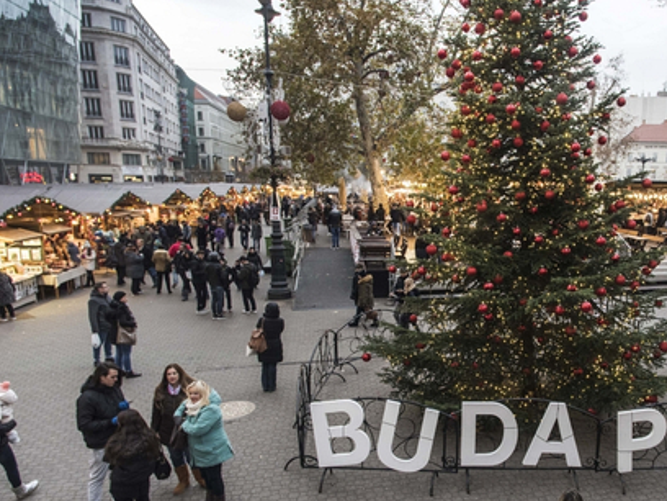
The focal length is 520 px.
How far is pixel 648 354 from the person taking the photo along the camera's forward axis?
19.6 ft

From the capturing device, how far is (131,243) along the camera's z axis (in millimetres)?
19819

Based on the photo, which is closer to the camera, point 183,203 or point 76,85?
point 183,203

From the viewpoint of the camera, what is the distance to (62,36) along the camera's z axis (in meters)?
46.9

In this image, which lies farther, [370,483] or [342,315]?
[342,315]

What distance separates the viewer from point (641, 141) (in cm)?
6457

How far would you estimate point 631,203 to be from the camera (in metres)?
6.31

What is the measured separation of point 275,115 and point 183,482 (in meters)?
10.3

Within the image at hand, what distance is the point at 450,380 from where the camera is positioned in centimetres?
668

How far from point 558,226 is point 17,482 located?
6661mm

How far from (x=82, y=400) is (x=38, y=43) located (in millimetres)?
44085

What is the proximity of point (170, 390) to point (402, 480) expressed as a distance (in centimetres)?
276

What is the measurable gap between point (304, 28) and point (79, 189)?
12146 mm

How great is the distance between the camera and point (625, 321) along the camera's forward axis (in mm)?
6189

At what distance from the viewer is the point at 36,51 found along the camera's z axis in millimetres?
42368

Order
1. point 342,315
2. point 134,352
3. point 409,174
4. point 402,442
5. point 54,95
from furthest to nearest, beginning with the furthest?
point 54,95 > point 409,174 > point 342,315 > point 134,352 > point 402,442

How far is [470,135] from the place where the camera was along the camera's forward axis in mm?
6452

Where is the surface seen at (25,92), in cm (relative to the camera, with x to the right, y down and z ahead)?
(-2016, -1064, 4081)

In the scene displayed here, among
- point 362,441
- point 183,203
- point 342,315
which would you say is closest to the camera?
point 362,441

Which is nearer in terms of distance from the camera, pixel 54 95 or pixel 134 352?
pixel 134 352

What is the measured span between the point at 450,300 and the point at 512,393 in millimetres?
1461

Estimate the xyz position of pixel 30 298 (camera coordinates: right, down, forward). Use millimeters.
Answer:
(-8229, 1406, 16655)

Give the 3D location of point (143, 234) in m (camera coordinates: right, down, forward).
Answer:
(-6.78, -0.54, 21.32)
